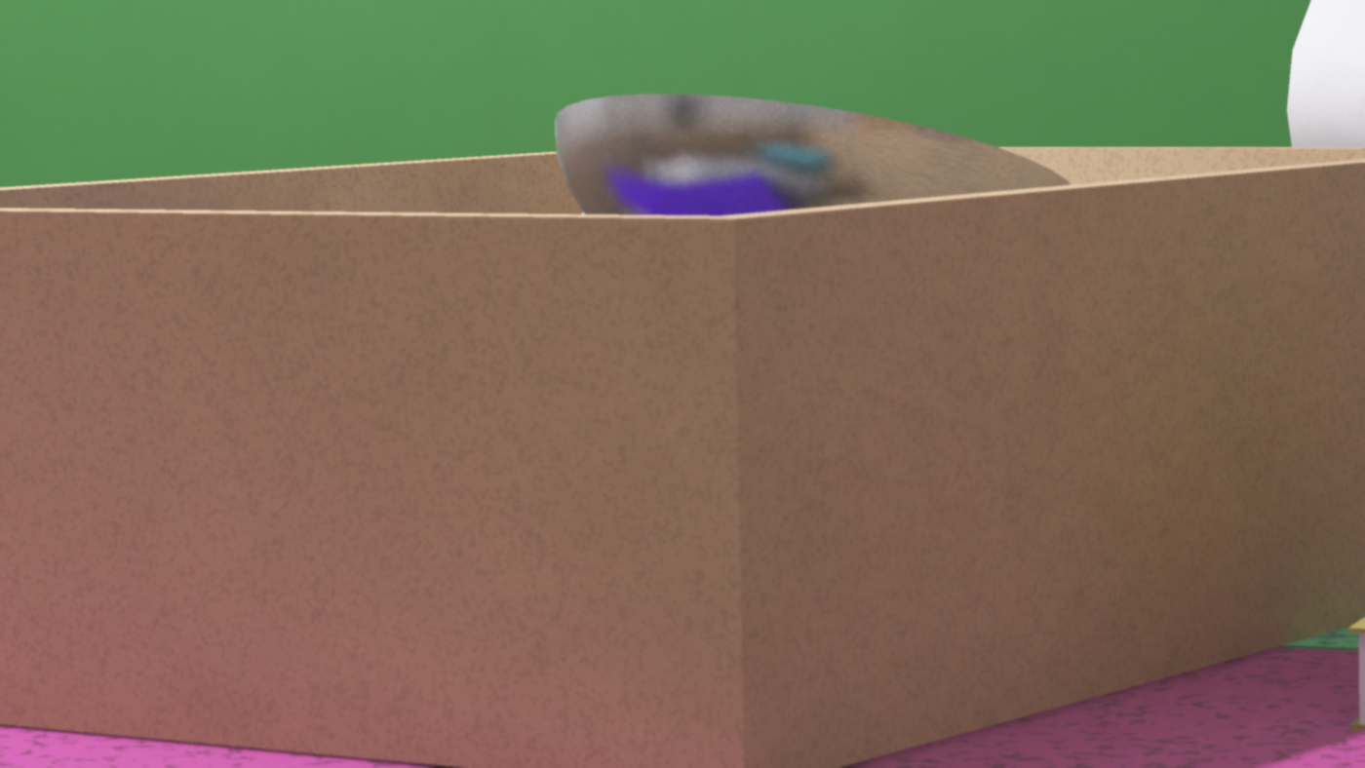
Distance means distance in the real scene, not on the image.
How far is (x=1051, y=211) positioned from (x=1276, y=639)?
15.9 centimetres

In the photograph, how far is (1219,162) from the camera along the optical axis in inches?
52.85

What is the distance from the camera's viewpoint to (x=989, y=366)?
1.057m

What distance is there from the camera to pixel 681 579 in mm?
983

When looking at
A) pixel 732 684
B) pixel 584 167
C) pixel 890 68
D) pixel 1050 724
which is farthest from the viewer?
pixel 890 68

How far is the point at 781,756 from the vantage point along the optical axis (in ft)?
3.247

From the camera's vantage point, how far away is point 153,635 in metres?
1.066

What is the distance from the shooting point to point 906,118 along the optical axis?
1913 millimetres

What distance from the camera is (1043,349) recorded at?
3.535 feet

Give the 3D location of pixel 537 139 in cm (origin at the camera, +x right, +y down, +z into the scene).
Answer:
(-6.0, -10.1, 194.0)

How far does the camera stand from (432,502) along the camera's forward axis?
1018mm

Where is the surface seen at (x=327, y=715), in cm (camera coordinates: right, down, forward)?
(-7.9, 7.4, 103.9)

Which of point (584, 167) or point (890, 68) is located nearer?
point (584, 167)

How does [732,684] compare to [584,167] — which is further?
[584,167]

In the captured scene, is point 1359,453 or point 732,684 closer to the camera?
point 732,684

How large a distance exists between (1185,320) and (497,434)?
20.7 centimetres

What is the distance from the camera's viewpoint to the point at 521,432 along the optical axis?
1.003 m

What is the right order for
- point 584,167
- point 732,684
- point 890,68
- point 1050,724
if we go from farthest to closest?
point 890,68 → point 584,167 → point 1050,724 → point 732,684

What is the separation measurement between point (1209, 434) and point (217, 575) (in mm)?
253

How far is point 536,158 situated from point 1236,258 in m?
0.311

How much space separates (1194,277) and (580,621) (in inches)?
8.50

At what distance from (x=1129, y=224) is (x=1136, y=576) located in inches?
3.31

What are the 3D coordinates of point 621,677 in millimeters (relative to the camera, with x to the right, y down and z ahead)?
(-13, 62, 994)
